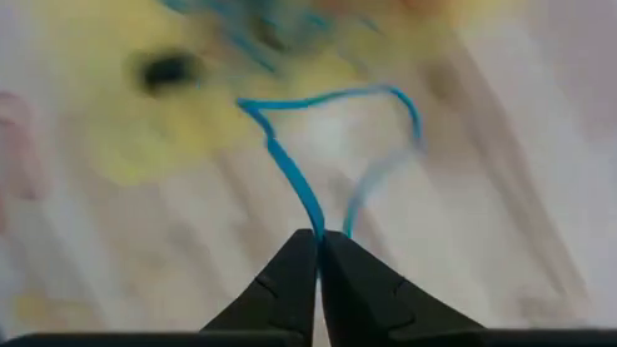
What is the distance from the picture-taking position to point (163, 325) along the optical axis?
344mm

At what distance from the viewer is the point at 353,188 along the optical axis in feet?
0.927

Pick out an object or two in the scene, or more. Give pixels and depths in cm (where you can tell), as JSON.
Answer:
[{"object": "blurred bin", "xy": [138, 145], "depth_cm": 31.6}, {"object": "blue band", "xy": [318, 145]}]

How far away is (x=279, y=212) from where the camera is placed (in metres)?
0.299

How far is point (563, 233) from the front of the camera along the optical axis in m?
0.256

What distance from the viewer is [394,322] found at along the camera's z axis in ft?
0.204

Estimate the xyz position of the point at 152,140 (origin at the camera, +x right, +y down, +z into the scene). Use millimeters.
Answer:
(-122, -25, 312)

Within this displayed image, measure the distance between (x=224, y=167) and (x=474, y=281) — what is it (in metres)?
0.191

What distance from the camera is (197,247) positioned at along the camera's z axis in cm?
32.1

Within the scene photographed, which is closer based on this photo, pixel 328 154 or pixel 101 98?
pixel 328 154

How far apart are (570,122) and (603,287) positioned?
105 mm

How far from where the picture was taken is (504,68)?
0.811ft

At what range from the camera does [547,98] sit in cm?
24.5

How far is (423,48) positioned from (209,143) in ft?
0.527

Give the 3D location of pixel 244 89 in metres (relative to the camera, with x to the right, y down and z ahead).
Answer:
(-0.045, -0.059, 0.287)

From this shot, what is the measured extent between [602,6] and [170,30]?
0.875 ft

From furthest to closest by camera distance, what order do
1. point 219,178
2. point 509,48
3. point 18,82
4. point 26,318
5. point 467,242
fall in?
point 26,318
point 18,82
point 219,178
point 467,242
point 509,48

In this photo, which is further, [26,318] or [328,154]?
[26,318]
